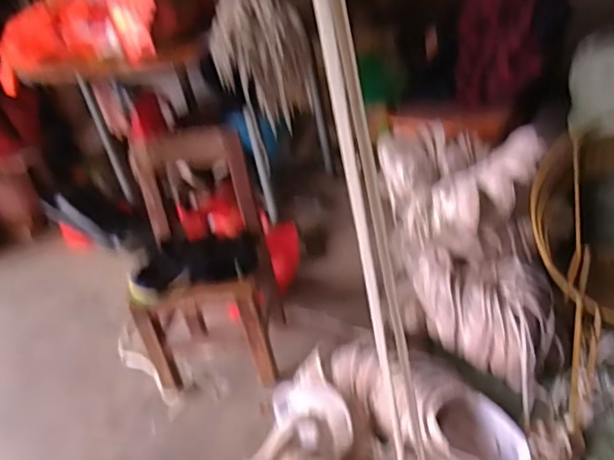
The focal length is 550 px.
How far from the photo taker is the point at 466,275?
1468mm

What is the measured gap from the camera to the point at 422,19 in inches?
84.28

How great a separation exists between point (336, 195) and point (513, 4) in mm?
1086

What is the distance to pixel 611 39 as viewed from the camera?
1571mm

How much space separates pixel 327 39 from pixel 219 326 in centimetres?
125.7

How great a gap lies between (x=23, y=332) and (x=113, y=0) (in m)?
1.05

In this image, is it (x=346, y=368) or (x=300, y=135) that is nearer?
(x=346, y=368)

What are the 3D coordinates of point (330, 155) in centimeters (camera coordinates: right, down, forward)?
(12.1, -34.2, 258.9)

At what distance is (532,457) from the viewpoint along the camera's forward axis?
1112 mm

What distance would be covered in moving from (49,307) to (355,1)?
1.59m

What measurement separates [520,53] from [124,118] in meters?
1.48

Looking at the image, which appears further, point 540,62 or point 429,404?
point 540,62

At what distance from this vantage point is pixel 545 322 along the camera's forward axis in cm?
139.1

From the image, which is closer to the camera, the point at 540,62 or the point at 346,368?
the point at 346,368

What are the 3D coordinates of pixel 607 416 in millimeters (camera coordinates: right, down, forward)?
(728, 454, 1218)

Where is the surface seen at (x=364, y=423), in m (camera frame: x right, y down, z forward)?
(0.135, 0.453, 1.261)

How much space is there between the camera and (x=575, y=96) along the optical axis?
173.2 centimetres

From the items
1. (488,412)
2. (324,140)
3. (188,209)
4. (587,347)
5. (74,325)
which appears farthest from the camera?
(324,140)

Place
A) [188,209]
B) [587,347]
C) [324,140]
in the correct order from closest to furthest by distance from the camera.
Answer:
[587,347]
[188,209]
[324,140]

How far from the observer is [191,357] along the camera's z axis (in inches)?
66.10

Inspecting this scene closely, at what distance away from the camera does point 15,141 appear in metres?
2.33

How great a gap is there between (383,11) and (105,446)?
1.80 meters

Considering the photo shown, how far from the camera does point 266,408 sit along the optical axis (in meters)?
1.46
